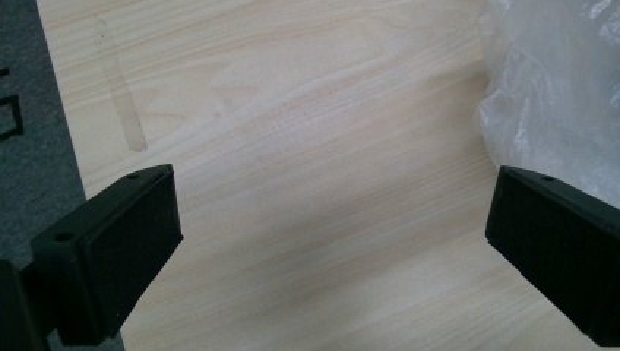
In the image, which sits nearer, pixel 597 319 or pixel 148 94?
pixel 597 319

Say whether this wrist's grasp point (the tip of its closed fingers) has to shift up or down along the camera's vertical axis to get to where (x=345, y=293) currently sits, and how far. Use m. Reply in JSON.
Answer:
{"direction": "down", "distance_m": 0.049}

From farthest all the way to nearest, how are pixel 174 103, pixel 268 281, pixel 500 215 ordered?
pixel 174 103, pixel 268 281, pixel 500 215

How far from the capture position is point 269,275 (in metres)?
0.150

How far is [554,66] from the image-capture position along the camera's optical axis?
0.173m

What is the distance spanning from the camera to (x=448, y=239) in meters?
0.153

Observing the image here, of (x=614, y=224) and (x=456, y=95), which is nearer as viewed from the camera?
(x=614, y=224)

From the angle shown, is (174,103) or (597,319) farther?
(174,103)

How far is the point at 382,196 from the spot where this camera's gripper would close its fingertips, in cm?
5.2

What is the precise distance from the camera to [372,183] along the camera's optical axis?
0.159 m

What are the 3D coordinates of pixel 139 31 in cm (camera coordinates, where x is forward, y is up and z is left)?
(17.9, 8.2, 9.6)

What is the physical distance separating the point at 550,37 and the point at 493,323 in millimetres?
159

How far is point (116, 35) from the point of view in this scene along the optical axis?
0.586 ft

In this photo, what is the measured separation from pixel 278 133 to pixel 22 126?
0.954 meters

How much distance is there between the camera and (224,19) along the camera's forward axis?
0.180 metres

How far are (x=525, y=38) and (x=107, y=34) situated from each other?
23.8 cm

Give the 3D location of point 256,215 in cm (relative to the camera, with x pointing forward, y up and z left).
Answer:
(15.6, -2.0, 2.6)

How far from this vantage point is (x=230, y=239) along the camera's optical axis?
0.504ft

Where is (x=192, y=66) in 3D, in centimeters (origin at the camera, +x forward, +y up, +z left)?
(17.4, 6.0, 6.4)

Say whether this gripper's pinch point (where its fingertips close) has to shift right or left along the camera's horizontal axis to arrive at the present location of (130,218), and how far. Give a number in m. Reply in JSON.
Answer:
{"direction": "left", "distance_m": 0.050}

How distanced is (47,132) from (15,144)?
81mm

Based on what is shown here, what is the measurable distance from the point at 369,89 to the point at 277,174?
0.067 m

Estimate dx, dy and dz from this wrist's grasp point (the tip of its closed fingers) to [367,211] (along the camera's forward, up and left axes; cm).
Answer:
(4.4, -1.1, -1.8)

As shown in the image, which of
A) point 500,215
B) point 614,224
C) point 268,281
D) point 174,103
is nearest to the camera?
point 614,224

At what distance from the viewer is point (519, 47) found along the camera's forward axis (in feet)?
0.577

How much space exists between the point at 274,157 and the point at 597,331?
0.429 feet

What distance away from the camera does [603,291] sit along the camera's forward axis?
0.209ft
